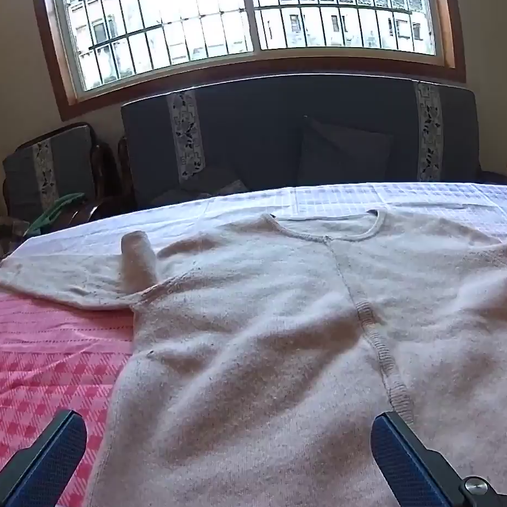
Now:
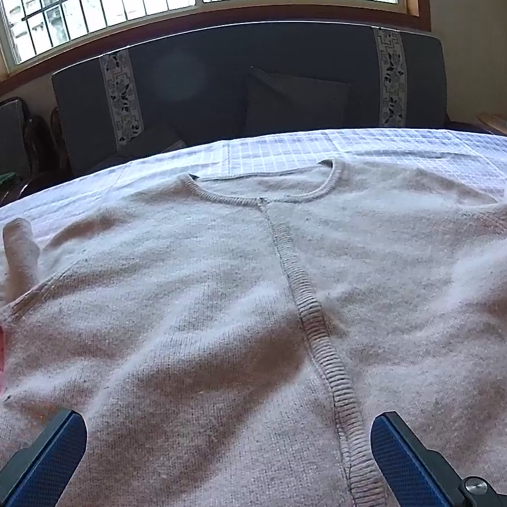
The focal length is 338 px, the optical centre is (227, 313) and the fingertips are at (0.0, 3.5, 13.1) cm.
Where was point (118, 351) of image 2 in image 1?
[233, 328]
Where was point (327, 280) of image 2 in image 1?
[374, 292]
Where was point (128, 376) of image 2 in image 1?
[251, 338]
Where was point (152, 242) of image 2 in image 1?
[248, 261]
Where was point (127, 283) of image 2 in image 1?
[234, 287]
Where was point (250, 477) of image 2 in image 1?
[331, 394]
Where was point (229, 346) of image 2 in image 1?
[315, 324]
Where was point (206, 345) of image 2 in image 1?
[300, 323]
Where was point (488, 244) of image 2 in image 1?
[486, 273]
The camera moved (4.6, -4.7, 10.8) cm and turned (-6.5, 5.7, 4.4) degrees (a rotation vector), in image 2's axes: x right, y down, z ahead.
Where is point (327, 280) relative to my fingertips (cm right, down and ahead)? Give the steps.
In image 1: (374, 292)
Lens distortion: too large to triangulate
Depth ≈ 22.4 cm
Right of the camera ≈ 6.9 cm
Down from the camera ≈ -2.3 cm
Offset = (right, down, depth) - fingertips = (6.9, -2.3, 22.4) - (0.0, 3.5, 13.1) = (6.9, -5.8, 9.3) cm
Between the fingers? no
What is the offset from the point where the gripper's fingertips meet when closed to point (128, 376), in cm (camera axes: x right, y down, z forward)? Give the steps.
In image 1: (251, 338)
Lens distortion: small
Without the rotation = (251, 338) rotated by (6.5, -5.7, -4.4) degrees = (218, 299)
Parallax in x = 218 - 128 = 90 px
Pixels from centre = 218 - 227 = -9 px
Depth = (focal length × move right - pixels from centre × move ahead) / parallax = (338 × 4.6 - (-9) × 10.8) / 90 = (1554.8 - (-97.2)) / 90 = 1652 / 90 = 18.4 cm
Right of the camera ≈ -5.6 cm
Down from the camera ≈ 3.6 cm
Offset = (right, down, depth) - fingertips = (-5.6, 3.6, 18.4) - (0.0, 3.5, 13.1) = (-5.6, 0.1, 5.3) cm
Between the fingers? no
